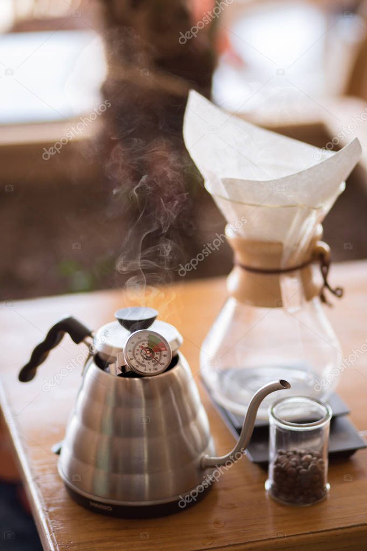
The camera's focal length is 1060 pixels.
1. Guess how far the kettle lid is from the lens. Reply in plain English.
Looks like 0.919 meters.
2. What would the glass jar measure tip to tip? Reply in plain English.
I make the glass jar about 0.095 meters.
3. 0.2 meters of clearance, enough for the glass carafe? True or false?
True
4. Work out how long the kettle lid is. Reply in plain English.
around 0.070 meters
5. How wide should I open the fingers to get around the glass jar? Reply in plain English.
Approximately 0.050 meters.
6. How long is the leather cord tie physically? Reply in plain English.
Estimated 0.108 meters.
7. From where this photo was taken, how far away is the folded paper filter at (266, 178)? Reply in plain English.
The folded paper filter at (266, 178) sits about 1.034 meters away.
